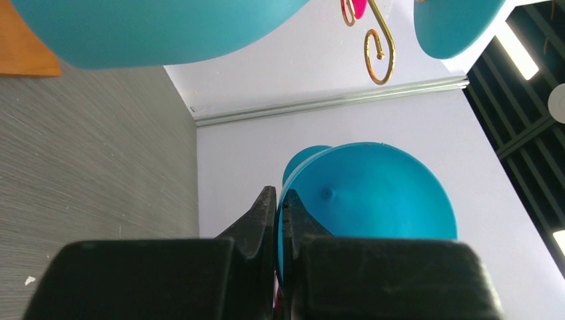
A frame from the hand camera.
(1) How far away from the viewer does the spot at pixel (328,109) sit?
Solution: ~37.9 inches
(2) The spot at pixel (135,109) is how far from the spot at pixel (14,15)?
Solution: ~10.4 inches
(3) Straight-line distance, the spot at pixel (284,113) to the spot at pixel (494,193)?
Solution: ~26.1 inches
(4) Let me check the distance from the spot at pixel (405,285) to the spot at pixel (370,20).
Solution: ~31.4 inches
(5) Depth to the spot at pixel (370,20), please.
Solution: ~28.0 inches
(6) Which sits further from the lens, the spot at pixel (14,15) or the spot at pixel (494,193)?
Solution: the spot at pixel (494,193)
(7) How far does the camera sit from the spot at pixel (135,109)?
Solution: ~20.6 inches
